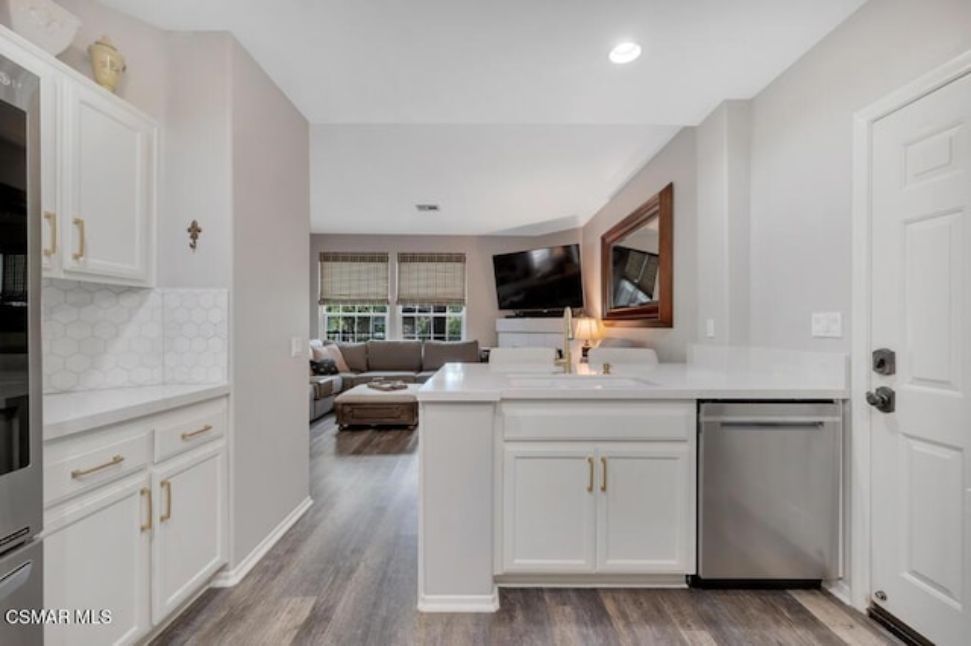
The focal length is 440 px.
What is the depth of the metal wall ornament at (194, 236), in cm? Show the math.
Endpoints: (197, 220), (189, 246)
Physical size ≈ 12.5 cm
Apparent size = √((197 − 189)² + (246 − 220)²) = 27 px
Depth = focal length × physical size ÷ apparent size = 440 × 12.5 ÷ 27 = 203.7 cm
